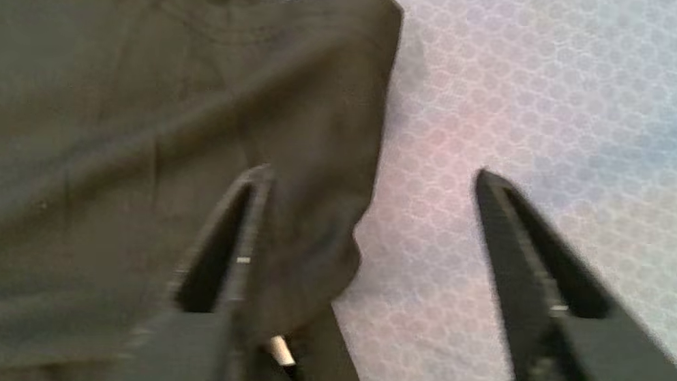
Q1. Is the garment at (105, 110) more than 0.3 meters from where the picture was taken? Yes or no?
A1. no

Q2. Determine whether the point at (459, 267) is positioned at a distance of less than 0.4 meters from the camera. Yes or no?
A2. yes

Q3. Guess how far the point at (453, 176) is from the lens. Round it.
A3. about 0.17 meters

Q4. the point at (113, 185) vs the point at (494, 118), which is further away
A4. the point at (494, 118)

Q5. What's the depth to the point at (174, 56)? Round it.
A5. about 0.14 meters

